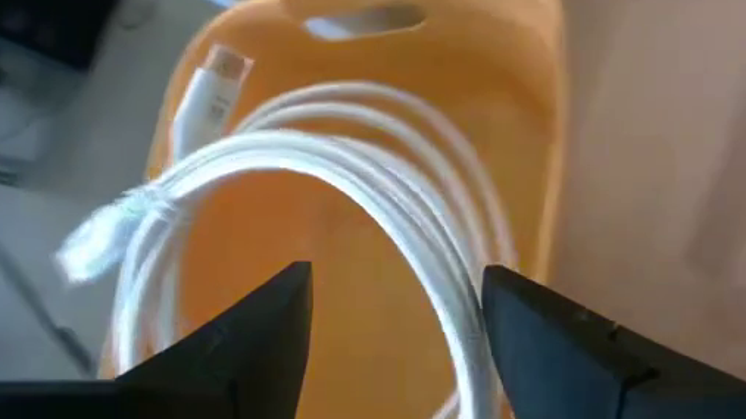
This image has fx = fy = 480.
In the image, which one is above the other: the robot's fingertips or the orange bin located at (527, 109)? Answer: the orange bin located at (527, 109)
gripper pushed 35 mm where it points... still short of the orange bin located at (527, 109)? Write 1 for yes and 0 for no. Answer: 1
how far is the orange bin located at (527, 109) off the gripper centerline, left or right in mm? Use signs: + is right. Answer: 54
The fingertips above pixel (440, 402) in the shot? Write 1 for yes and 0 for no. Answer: 1
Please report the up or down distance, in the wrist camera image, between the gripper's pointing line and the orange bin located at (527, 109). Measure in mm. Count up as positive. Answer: 27
